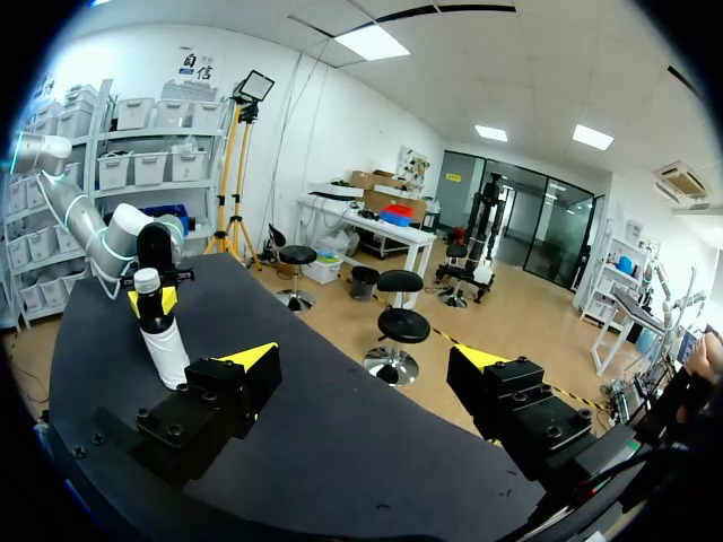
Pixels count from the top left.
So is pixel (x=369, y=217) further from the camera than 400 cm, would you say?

no

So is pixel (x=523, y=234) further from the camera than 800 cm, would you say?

no

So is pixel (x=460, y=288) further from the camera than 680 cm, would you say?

no

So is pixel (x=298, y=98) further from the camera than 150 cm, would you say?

yes

